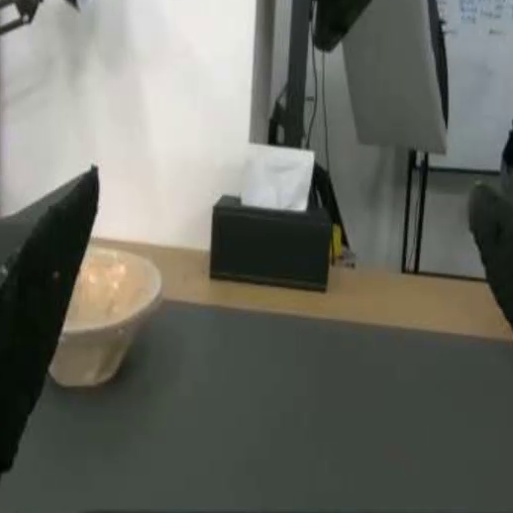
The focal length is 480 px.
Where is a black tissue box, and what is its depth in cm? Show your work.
Location: (263, 246)
Edges: (212, 236), (329, 250)
Span in pixels = √((329 - 212)² + (250 - 236)²) = 118 px
Actual span ≈ 19.3 cm
Depth = focal length · actual span / span in pixels = 480 · 19.3 / 118 = 78.5 cm
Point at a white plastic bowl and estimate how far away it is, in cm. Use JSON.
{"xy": [118, 285], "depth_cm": 59.1}
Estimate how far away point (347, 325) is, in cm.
67.1
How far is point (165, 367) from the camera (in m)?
0.524
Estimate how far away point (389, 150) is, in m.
3.010
